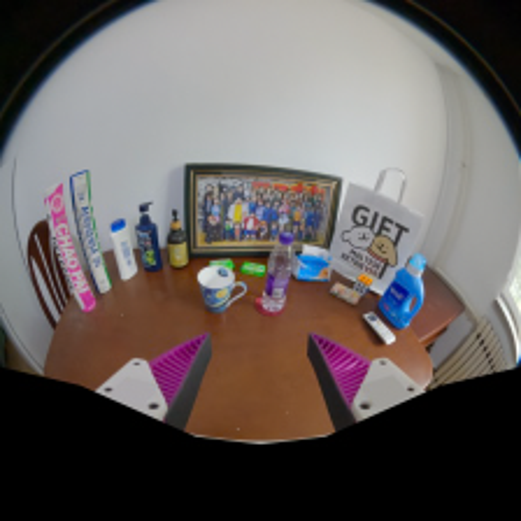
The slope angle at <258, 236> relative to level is 80°.
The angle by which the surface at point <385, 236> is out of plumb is 1°.
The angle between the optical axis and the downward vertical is 57°.
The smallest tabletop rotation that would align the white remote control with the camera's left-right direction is 72°.
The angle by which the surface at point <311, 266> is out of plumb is 22°.
